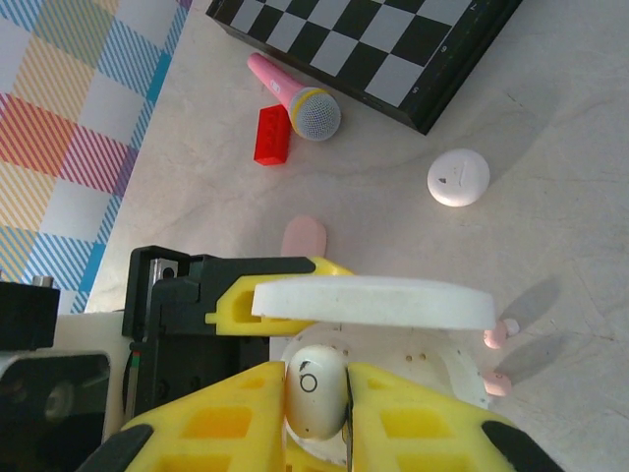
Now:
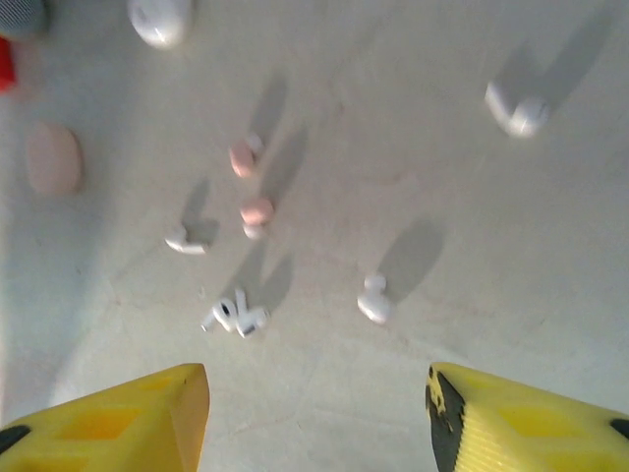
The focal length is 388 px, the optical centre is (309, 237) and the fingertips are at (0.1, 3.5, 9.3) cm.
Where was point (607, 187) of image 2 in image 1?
out of view
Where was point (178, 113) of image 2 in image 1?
[437, 261]
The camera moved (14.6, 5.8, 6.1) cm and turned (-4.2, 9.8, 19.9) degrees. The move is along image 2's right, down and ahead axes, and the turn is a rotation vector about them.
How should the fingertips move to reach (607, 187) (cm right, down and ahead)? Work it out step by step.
Match in image 1: out of view, so can't triangulate
Depth by eye ≈ 17.9 cm
Right of the camera ≈ 13.9 cm
Down from the camera ≈ -2.3 cm
Offset = (right, down, depth) - fingertips = (13.9, -2.3, 17.9) - (0.1, 3.5, 9.3) = (13.8, -5.8, 8.6) cm
If I closed now, would that point be between the fingertips? no
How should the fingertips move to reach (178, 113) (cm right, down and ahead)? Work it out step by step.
Match in image 1: (437, 261)
Lens distortion: small
Corrected for the turn = (437, 261) rotated by (4.2, -9.8, -19.9) degrees = (364, 201)
Shift in x = 364 - 178 = 186 px
Pixels from centre = 364 - 309 = 55 px
Depth = (focal length × move right - pixels from centre × move ahead) / shift = (388 × 14.6 - 55 × 6.1) / 186 = (5664.8 - 335.5) / 186 = 5329.3 / 186 = 28.7 cm
Right of the camera ≈ -9.8 cm
Down from the camera ≈ -9.2 cm
Offset = (right, down, depth) - fingertips = (-9.8, -9.2, 28.7) - (0.1, 3.5, 9.3) = (-9.9, -12.7, 19.4) cm
If I closed now, would that point be between the fingertips? no
